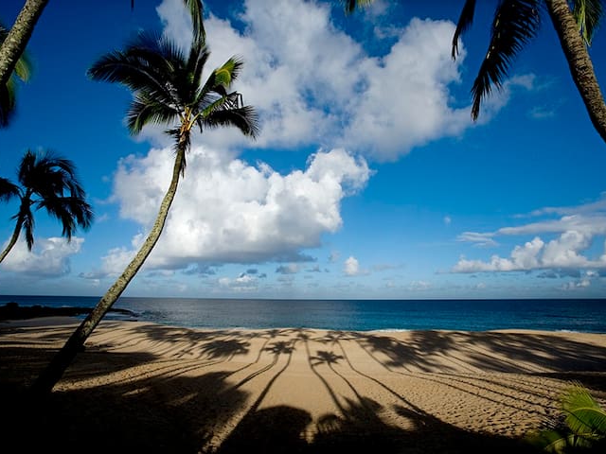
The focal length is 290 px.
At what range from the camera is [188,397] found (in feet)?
22.4

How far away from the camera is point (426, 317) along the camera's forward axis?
191 feet

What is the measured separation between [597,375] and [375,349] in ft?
26.8

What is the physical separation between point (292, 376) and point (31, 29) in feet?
31.4

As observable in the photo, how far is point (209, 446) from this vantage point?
188 inches

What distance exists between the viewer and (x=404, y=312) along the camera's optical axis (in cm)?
7299

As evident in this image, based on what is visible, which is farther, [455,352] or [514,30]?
[455,352]

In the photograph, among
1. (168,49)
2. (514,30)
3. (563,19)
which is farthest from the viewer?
(168,49)

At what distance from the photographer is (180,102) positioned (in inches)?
324

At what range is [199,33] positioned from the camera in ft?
18.6

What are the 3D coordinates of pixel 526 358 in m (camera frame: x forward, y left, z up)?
(13.19, -10.48, -6.17)

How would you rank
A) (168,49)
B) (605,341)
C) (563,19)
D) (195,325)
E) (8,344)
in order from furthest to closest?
(195,325) → (605,341) → (8,344) → (168,49) → (563,19)

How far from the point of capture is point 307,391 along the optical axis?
7788mm

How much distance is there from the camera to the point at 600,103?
3.37m

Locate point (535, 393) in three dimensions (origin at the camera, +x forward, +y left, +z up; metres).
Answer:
(7.00, -5.78, -4.15)

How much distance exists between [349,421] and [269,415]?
1687 mm

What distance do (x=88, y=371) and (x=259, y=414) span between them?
5441mm

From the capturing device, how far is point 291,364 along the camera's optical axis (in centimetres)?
1126

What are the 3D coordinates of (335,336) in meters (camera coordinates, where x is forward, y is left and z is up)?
(18.43, -2.12, -6.99)

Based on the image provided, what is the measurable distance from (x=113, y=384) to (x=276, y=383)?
4.08 meters

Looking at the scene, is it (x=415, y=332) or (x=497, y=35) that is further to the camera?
(x=415, y=332)

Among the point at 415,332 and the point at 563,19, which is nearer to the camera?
the point at 563,19

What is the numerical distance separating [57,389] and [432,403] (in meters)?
8.40
